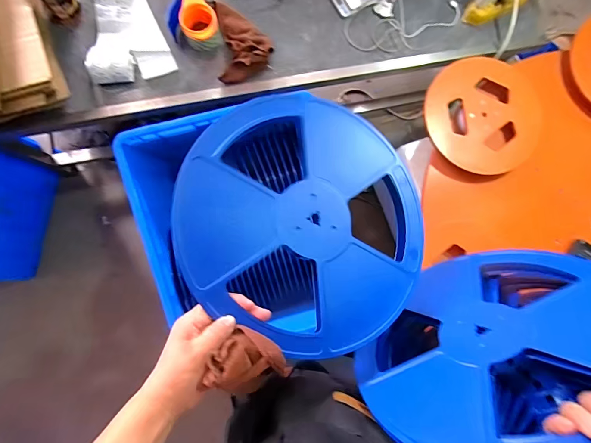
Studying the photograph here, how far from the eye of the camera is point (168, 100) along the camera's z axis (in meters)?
0.810

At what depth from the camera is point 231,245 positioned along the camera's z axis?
384 mm

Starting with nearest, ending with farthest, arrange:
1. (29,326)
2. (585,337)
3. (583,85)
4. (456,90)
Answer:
(585,337) < (456,90) < (583,85) < (29,326)

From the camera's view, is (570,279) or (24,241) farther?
(24,241)

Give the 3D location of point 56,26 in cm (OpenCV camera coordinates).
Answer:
(-56.2, -45.9, 78.9)

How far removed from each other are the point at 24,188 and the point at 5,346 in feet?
2.399

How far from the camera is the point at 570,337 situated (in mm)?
350

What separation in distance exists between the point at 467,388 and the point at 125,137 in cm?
78.5

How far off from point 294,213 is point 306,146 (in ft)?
0.299

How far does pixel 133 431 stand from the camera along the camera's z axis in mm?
315

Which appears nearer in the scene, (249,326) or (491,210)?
(249,326)

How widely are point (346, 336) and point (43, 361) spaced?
156.1 centimetres

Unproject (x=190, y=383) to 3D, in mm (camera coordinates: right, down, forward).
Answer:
(-105, 163, 337)

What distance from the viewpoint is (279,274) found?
0.407 meters

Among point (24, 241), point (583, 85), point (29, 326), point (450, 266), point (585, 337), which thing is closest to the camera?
point (585, 337)

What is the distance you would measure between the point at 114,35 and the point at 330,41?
0.524 metres

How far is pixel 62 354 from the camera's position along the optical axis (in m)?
1.431

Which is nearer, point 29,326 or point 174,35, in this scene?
point 174,35

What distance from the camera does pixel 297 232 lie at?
15.91 inches

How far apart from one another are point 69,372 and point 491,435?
5.574ft

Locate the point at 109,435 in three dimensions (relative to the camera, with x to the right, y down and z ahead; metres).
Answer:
(-0.174, 0.201, 0.314)

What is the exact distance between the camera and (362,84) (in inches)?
50.62

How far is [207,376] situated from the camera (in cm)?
33.4
